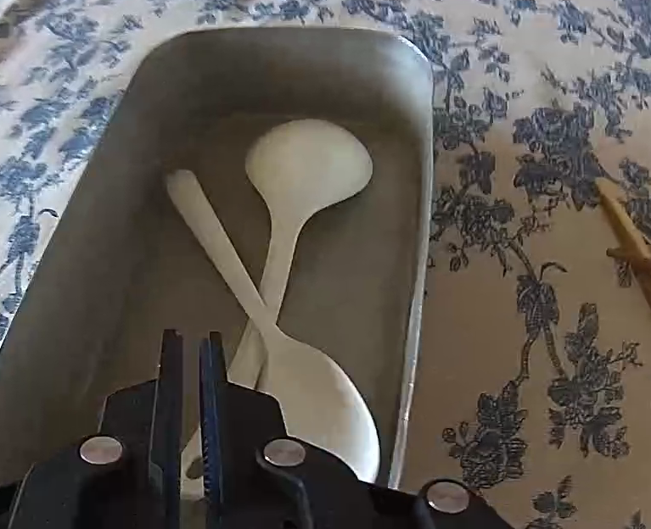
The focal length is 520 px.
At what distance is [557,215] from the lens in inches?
8.48

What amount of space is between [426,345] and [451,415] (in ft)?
0.09

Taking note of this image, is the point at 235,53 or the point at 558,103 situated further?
the point at 558,103

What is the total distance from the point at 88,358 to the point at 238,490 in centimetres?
13.1

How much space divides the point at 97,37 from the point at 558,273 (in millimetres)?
312

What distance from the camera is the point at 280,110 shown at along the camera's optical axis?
0.796 ft

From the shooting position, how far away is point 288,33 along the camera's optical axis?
0.690ft

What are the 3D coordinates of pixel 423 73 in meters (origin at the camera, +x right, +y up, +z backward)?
(0.041, 0.072, -0.192)

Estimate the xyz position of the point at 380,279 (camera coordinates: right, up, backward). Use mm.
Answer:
(22, -6, -206)

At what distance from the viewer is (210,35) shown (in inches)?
8.33

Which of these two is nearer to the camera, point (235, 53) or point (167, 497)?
point (167, 497)

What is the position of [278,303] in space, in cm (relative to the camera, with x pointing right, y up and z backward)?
(-1.7, -1.5, -19.7)

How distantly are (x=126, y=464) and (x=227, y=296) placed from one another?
0.13m

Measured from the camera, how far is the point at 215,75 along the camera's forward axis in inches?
8.95

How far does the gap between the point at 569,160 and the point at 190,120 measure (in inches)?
7.32

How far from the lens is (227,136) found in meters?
0.24

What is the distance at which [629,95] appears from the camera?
25.2cm

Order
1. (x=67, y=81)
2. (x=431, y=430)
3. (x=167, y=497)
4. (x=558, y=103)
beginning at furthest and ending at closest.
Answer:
(x=67, y=81), (x=558, y=103), (x=431, y=430), (x=167, y=497)

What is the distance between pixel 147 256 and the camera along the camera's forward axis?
0.703 ft

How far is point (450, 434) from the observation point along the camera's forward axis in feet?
0.58

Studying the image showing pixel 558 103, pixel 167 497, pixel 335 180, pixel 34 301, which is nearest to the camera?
pixel 167 497

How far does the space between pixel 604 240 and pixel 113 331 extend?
213mm
